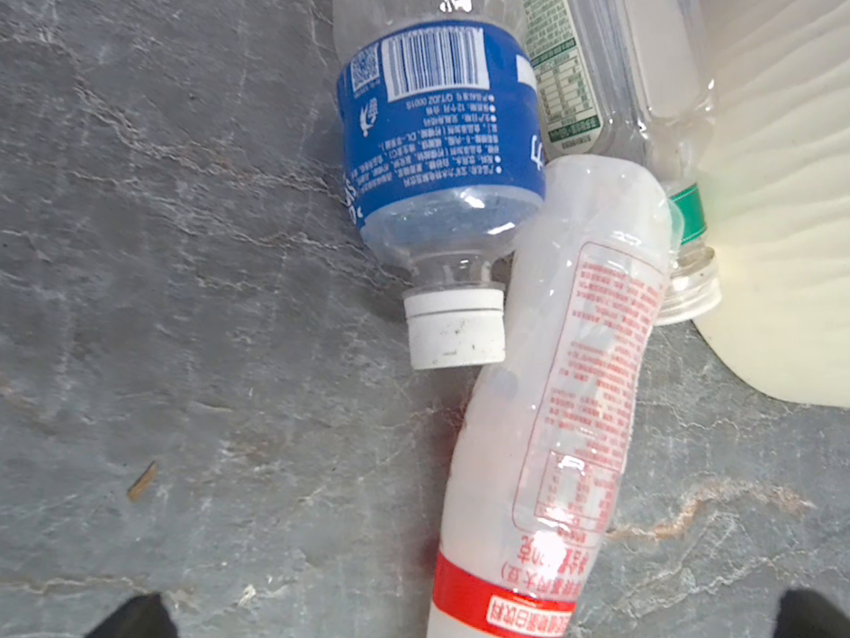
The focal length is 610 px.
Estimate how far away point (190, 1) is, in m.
0.196
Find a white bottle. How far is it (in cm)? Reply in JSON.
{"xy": [537, 465], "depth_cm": 18.3}
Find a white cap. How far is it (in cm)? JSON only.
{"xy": [459, 314], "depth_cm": 17.9}
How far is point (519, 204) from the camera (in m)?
0.179
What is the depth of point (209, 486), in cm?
18.2
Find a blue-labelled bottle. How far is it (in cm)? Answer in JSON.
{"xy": [435, 86], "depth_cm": 16.8}
